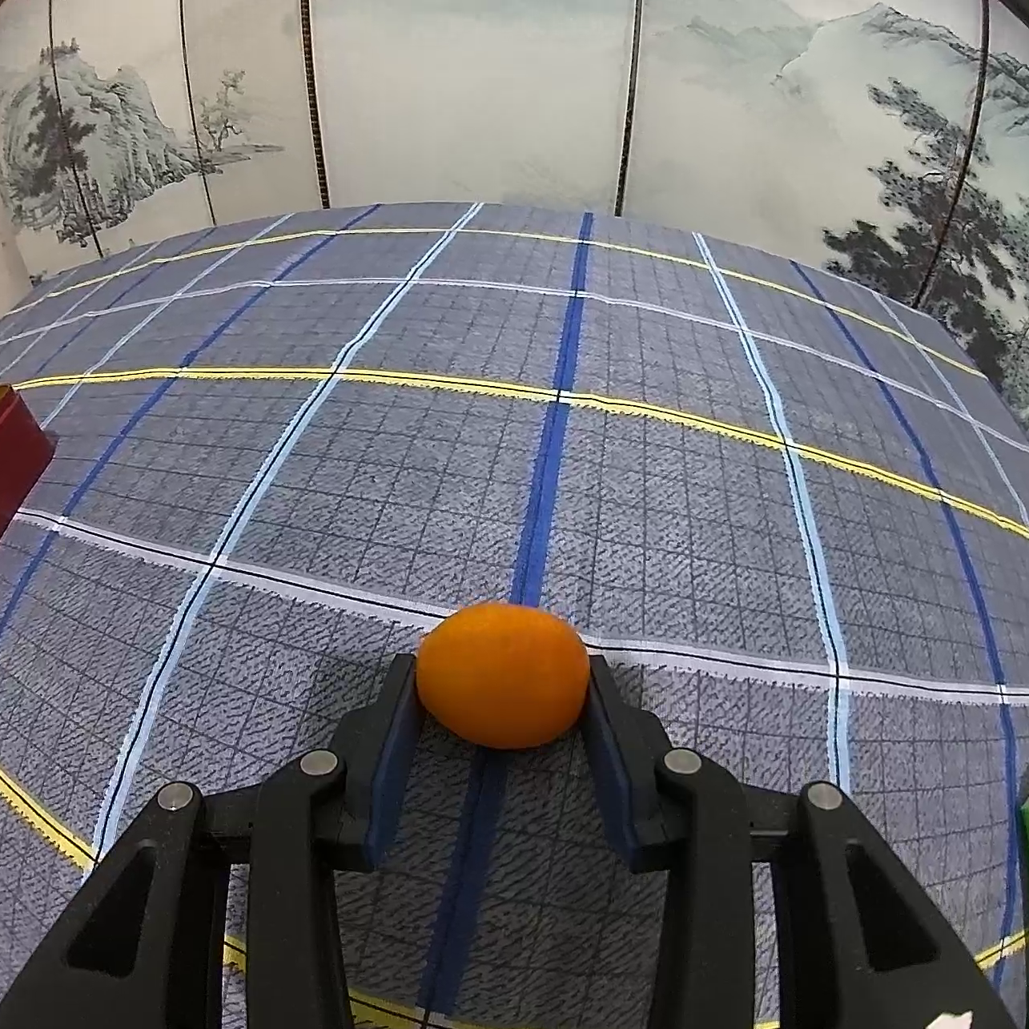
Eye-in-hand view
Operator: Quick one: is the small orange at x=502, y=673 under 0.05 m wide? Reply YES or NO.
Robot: YES
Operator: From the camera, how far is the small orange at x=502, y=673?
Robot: 9.7 cm
